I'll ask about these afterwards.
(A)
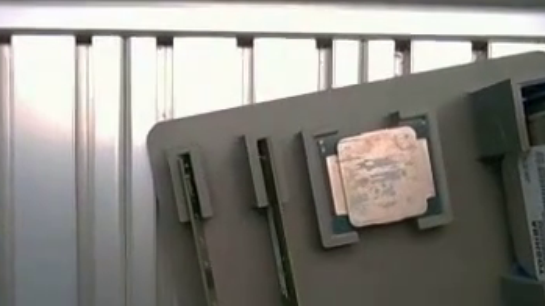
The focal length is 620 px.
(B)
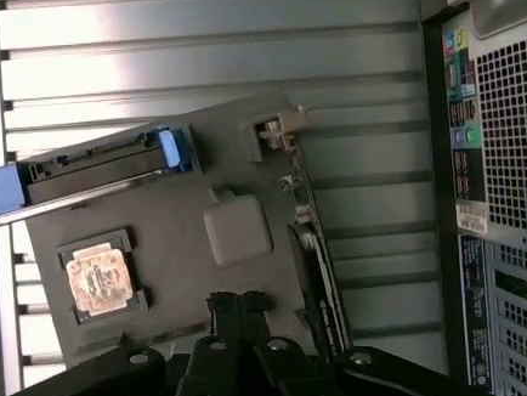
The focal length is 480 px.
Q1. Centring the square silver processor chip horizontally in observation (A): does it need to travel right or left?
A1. Left.

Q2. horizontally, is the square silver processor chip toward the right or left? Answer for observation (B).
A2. Left.

